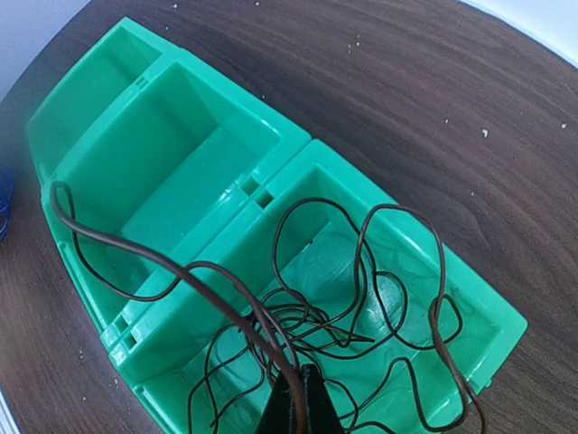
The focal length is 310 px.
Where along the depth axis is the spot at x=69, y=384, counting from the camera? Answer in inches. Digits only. 7.8
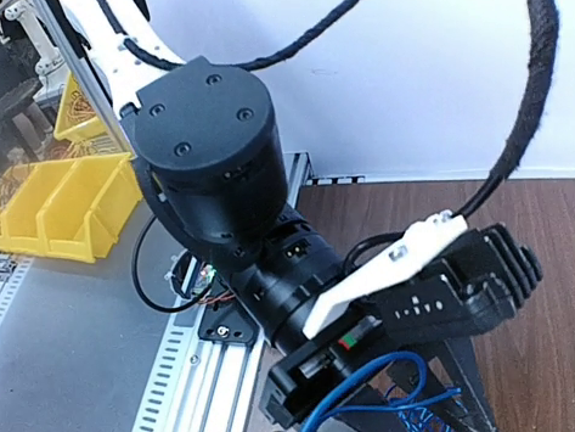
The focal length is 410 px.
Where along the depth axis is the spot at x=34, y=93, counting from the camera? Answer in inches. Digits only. 70.0
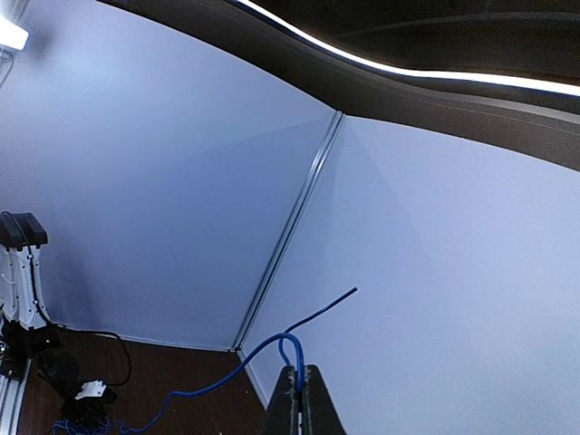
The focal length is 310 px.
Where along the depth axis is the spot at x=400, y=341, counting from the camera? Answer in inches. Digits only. 23.5
